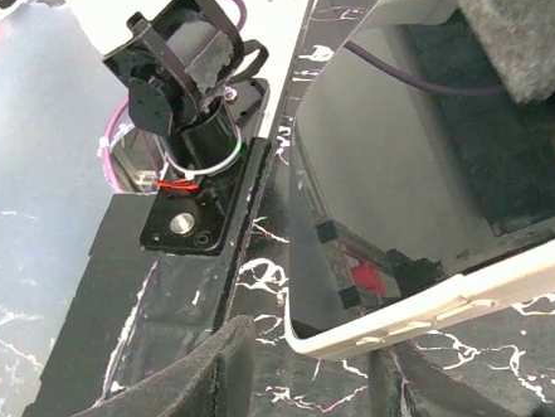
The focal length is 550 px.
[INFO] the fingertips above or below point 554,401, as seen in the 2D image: above
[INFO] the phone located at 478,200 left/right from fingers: 3 cm right
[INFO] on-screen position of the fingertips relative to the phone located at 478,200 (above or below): below
